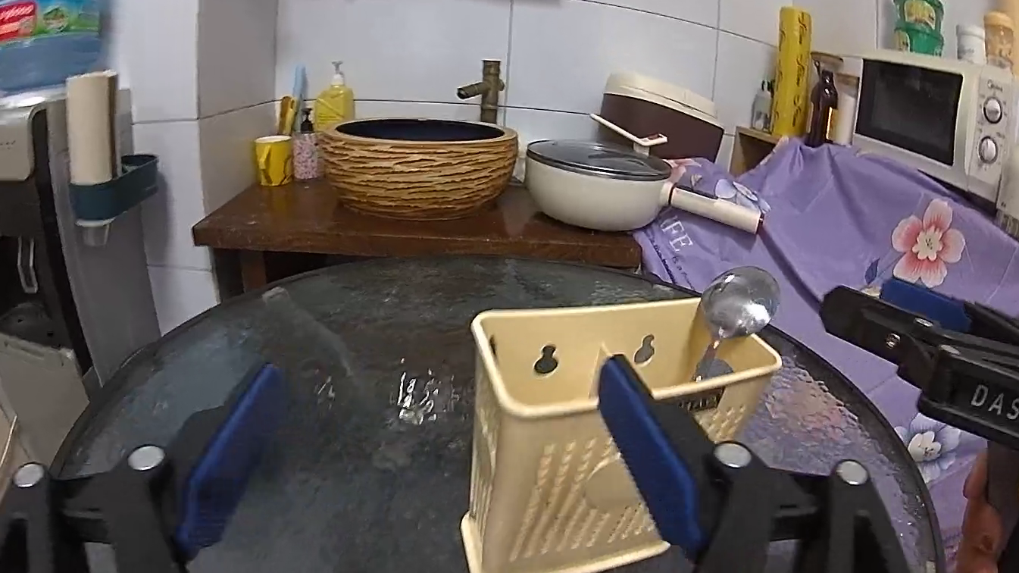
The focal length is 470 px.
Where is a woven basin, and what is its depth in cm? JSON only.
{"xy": [398, 168], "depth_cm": 74.2}
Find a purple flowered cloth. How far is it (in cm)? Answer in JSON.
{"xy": [827, 206], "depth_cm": 71.1}
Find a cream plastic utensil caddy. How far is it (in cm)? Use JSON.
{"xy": [554, 500], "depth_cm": 17.6}
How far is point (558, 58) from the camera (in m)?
1.078
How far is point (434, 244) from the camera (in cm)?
74.1
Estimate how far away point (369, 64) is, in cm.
108.7
